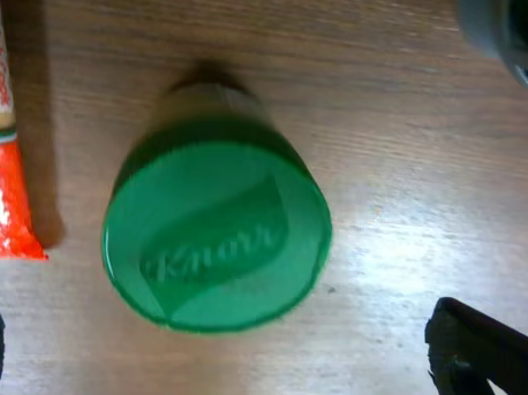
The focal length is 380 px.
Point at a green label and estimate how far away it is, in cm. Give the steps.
Pixel: (218, 243)
Edge pixels: (147, 281), (284, 209)
Apparent span = sqrt((284 - 147)^2 + (281 - 209)^2) = 155 px
Physical span: about 4.5 cm
Depth = focal length * physical span / apparent span = 380 * 4.5 / 155 = 11.0 cm
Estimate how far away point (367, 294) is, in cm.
23.1
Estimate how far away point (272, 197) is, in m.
0.100
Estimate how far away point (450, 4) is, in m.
0.161
